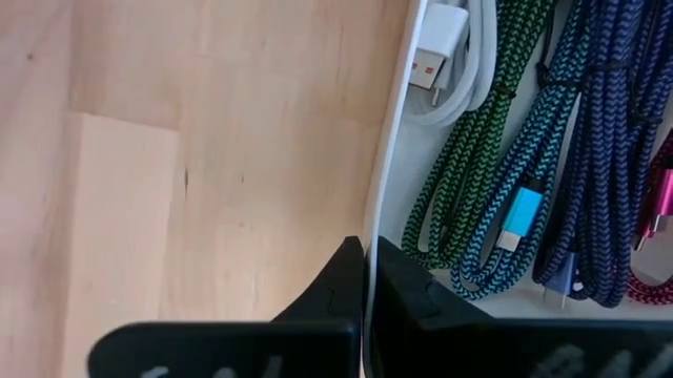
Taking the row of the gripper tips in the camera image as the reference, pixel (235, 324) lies below it.
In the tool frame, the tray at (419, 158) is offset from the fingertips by 2.3 cm to the right, 2.0 cm up and 3.8 cm forward.
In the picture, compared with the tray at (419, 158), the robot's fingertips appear lower.
